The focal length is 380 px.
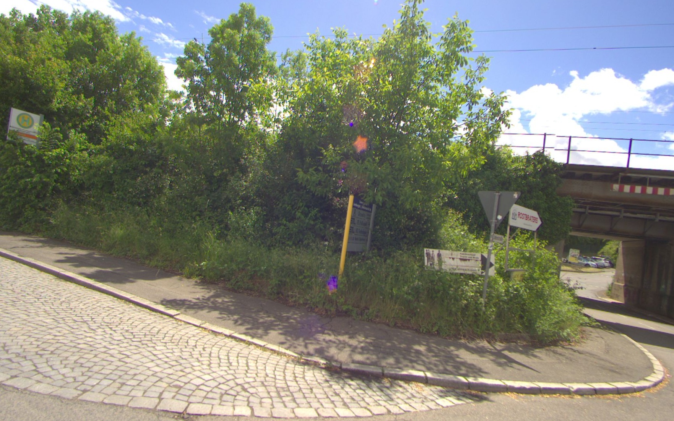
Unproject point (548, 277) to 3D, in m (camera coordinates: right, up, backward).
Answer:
(5.00, -1.54, -8.94)

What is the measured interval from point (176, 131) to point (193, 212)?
2574 millimetres

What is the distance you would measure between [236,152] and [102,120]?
6431 mm

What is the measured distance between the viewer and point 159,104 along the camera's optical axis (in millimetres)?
12379

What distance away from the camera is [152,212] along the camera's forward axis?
11062 mm

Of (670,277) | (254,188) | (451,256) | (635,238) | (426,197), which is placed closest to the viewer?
(451,256)

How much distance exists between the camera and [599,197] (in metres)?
15.7

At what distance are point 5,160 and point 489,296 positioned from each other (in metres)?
13.6

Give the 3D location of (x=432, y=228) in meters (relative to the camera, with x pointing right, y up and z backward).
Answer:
(2.28, -0.43, -9.03)

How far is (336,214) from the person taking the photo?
30.7 feet

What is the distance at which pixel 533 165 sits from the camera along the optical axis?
14.5 meters

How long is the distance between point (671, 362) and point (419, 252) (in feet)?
20.0

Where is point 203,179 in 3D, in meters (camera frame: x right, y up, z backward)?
(-3.93, 0.88, -11.03)

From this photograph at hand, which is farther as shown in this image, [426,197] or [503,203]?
[426,197]

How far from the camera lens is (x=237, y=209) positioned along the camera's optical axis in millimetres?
9623

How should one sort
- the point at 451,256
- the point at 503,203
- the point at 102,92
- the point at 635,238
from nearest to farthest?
the point at 503,203
the point at 451,256
the point at 102,92
the point at 635,238

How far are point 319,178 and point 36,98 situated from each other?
32.0ft

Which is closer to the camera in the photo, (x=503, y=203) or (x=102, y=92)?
(x=503, y=203)

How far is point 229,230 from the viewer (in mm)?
10233

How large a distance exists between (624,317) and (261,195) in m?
17.7

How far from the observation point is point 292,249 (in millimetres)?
8559

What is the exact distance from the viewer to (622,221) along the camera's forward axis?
23.4 m

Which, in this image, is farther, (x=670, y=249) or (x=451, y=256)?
(x=670, y=249)
